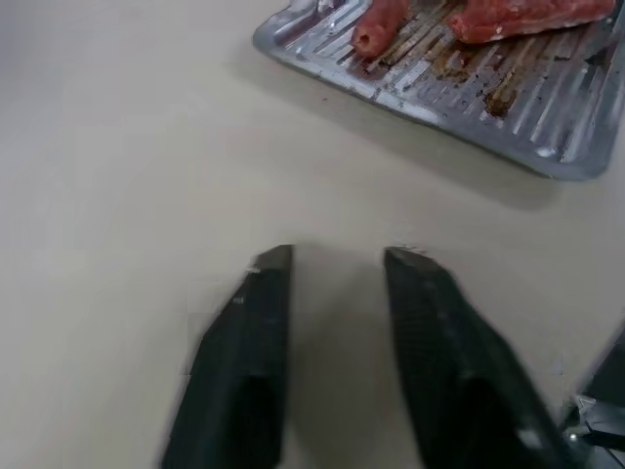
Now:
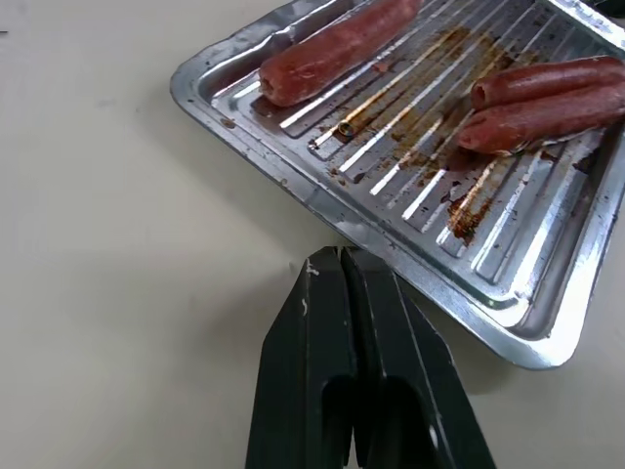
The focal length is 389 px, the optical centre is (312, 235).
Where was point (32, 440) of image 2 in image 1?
[180, 129]
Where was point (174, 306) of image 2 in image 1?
[262, 85]
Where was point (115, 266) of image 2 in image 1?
[229, 66]
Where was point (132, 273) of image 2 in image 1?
[239, 69]
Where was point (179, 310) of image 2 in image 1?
[265, 87]
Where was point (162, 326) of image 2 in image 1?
[255, 93]
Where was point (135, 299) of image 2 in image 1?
[239, 80]
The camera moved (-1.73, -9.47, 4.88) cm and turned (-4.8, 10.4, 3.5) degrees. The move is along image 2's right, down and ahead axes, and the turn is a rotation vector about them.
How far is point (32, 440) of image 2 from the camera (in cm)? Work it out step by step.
Match in image 1: (180, 129)
Lens distortion: small
With the camera's turn undone = (180, 129) rotated by (4.8, -10.4, -3.5) degrees = (82, 94)
Shift in y = 94 - 440 = -346 px
Pixels from centre = 94 - 235 = -141 px
Depth = (focal length * move down - pixels from centre * move ahead) / shift = (389 * (-9.47) - (-141) * 4.88) / (-346) = (-3683.83 - (-688.08)) / (-346) = -2995.75 / (-346) = 8.7 cm
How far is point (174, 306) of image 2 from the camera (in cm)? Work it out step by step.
Match in image 1: (262, 85)
Lens distortion: small
With the camera's turn undone = (262, 85) rotated by (4.8, -10.4, -3.5) degrees = (173, 44)
Shift in y = 44 - 306 = -262 px
Pixels from centre = 44 - 235 = -191 px
Depth = (focal length * move down - pixels from centre * move ahead) / shift = (389 * (-9.47) - (-191) * 4.88) / (-262) = (-3683.83 - (-932.08)) / (-262) = -2751.75 / (-262) = 10.5 cm
